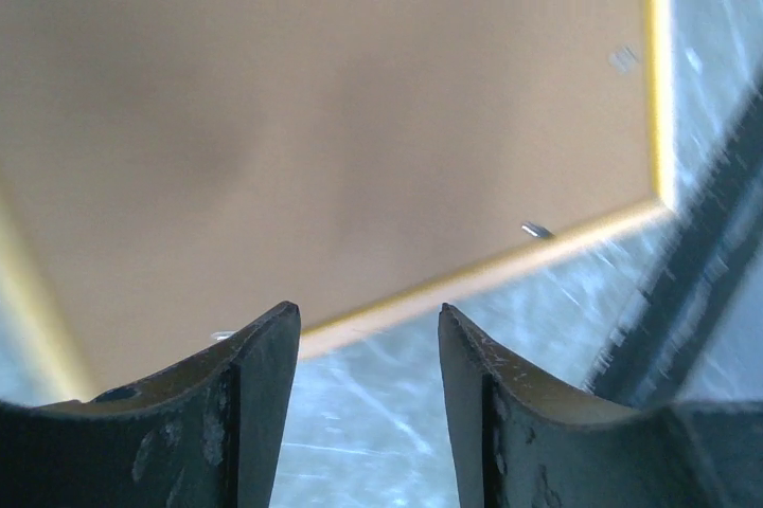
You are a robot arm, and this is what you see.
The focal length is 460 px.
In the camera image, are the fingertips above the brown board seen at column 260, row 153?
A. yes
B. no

B

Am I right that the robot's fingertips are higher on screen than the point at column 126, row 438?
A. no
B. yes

B

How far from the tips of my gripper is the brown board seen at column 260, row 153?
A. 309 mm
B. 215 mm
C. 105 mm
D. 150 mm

D

